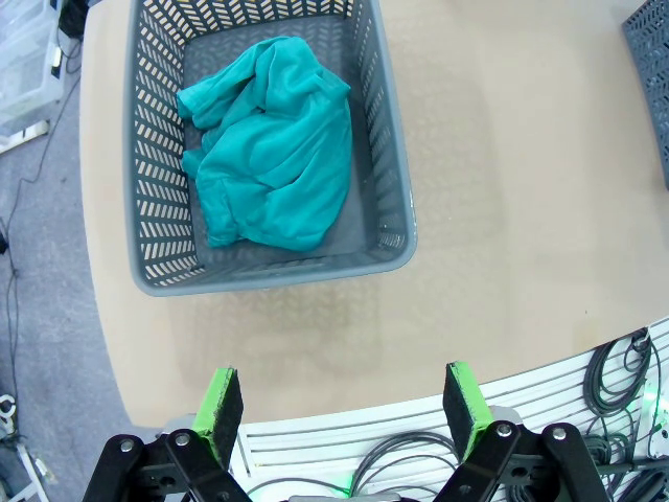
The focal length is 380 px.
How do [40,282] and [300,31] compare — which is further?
[40,282]

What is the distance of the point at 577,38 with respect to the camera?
388mm

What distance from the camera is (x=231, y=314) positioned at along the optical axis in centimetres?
40.2

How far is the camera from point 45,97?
119.3 cm

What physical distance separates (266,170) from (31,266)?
156.6cm

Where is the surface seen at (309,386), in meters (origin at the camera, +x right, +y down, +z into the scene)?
(-0.027, 0.150, 0.404)

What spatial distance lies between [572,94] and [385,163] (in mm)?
302

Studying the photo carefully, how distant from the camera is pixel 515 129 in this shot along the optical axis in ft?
1.291

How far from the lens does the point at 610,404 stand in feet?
1.772

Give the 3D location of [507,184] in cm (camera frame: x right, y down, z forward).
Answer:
(19.8, -7.7, 39.6)

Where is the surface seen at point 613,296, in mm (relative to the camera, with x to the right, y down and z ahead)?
(368, 58, 400)

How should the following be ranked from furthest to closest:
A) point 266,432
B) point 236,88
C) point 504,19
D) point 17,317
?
point 17,317 → point 266,432 → point 504,19 → point 236,88

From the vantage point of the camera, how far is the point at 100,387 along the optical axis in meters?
1.287

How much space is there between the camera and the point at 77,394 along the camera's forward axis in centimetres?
128.8

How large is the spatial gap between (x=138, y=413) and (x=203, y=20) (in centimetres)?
48.2

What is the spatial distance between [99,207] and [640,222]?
27.76 inches

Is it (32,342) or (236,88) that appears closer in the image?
(236,88)

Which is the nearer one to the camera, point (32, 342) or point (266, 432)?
point (266, 432)

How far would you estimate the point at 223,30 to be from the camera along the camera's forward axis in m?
0.385

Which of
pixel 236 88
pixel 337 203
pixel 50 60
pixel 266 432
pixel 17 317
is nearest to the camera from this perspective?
pixel 236 88

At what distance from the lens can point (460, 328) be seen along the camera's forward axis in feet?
1.317

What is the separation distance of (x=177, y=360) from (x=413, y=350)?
27.1 cm

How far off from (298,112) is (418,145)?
150 millimetres
